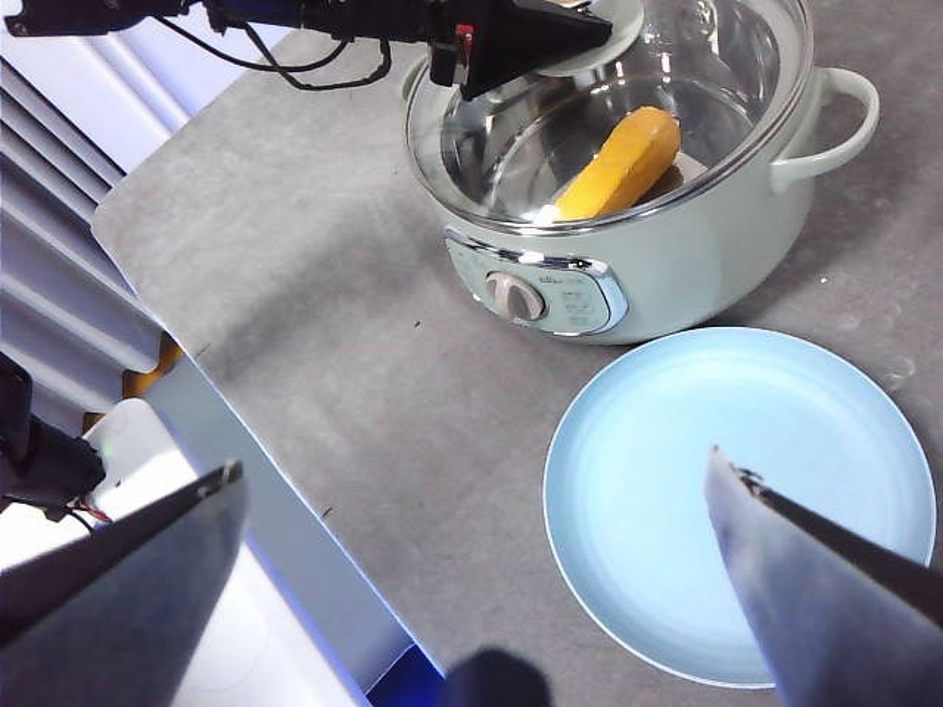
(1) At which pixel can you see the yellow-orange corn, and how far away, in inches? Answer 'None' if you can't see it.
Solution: (619, 164), 16 inches
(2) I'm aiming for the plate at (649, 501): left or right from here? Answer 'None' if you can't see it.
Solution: Right.
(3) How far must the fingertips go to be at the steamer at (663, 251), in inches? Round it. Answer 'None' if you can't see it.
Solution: 10 inches.
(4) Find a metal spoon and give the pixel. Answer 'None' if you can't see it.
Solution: None
